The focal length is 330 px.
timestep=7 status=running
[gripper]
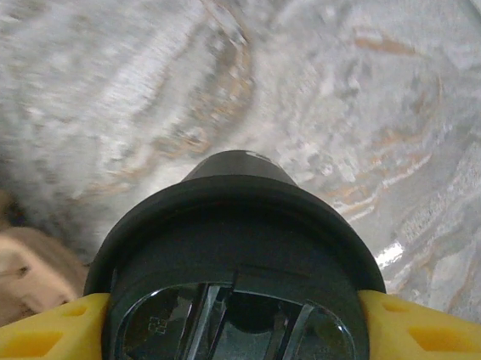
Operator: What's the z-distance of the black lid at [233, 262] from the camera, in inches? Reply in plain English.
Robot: It's 2.8 inches away.
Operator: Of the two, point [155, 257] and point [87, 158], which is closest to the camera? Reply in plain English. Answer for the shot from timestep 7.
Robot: Closer: point [155, 257]
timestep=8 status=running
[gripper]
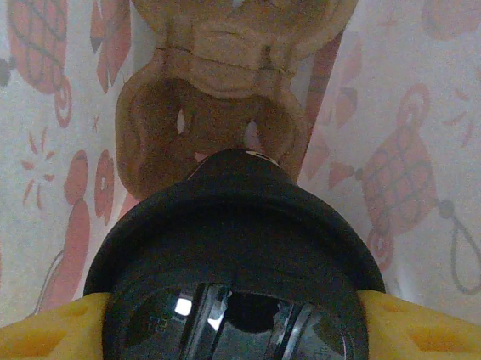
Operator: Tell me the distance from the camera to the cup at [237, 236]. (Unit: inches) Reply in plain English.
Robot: 3.0 inches, roughly.
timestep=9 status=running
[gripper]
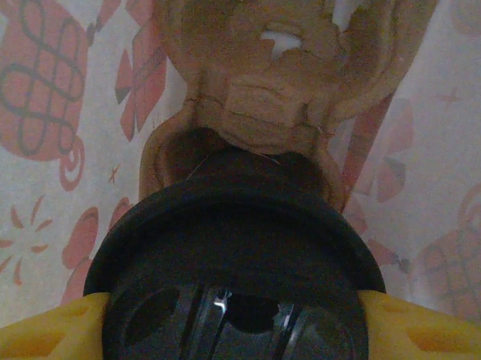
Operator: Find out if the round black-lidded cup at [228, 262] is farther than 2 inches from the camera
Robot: yes
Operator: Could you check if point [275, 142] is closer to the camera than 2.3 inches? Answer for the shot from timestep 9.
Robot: no
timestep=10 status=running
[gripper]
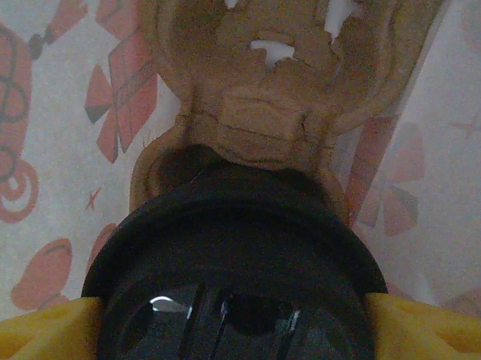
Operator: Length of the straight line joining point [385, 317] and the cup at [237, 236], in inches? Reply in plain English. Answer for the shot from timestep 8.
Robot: Close to 1.5 inches.
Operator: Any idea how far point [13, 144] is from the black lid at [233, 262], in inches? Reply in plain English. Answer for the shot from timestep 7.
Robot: It comes to 12.1 inches.
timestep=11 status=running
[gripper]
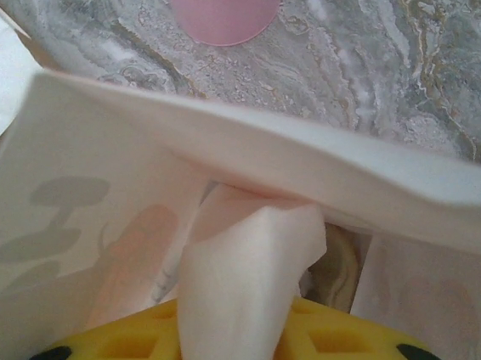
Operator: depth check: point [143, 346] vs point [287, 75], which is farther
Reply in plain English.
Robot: point [287, 75]
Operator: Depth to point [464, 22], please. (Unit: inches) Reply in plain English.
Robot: Close to 11.7 inches.
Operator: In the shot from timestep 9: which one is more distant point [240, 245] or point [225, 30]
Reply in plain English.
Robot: Point [225, 30] is the farther one.
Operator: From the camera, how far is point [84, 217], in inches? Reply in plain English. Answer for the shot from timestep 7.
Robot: Looks like 11.5 inches.
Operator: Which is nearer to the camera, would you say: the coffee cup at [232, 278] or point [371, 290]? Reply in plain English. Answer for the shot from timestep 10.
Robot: The closer one is the coffee cup at [232, 278].
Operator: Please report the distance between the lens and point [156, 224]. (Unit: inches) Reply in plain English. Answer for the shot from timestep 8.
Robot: That's 3.2 inches.
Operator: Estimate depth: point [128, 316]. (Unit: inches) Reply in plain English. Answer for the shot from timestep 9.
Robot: Depth: 2.8 inches.
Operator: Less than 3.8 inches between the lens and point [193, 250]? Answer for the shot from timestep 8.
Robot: yes
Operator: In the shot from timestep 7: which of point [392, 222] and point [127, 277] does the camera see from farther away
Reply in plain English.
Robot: I think point [392, 222].
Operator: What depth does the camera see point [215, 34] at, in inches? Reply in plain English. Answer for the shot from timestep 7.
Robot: Around 10.4 inches.
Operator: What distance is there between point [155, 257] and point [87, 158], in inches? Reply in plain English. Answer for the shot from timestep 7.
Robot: Best guess: 9.5 inches.
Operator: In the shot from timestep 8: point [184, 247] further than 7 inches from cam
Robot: no
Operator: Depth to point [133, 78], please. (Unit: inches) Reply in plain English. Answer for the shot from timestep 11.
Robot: Roughly 12.6 inches.
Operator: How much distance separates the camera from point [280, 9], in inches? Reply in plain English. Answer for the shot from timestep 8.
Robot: Close to 6.1 inches.
